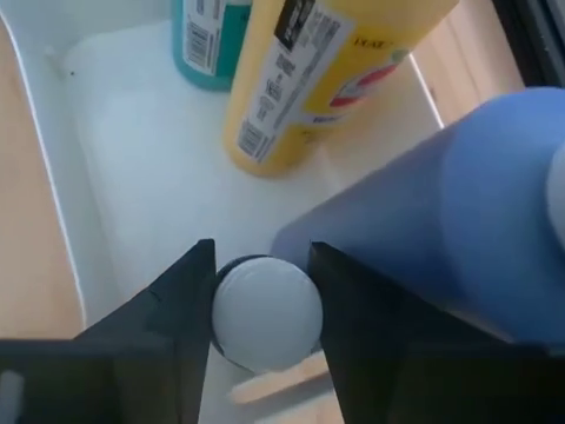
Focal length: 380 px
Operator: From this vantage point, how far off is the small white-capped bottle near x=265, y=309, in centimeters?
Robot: It's roughly 8.7 cm from the lens.
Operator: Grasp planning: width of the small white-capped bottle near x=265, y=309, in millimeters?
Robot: My estimate is 26 mm.
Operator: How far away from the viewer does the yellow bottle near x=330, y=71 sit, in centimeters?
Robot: That's 10.3 cm.
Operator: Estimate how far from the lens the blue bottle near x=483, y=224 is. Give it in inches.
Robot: 2.4 in.
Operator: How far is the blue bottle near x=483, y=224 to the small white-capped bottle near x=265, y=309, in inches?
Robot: About 1.8 in, straight-line.
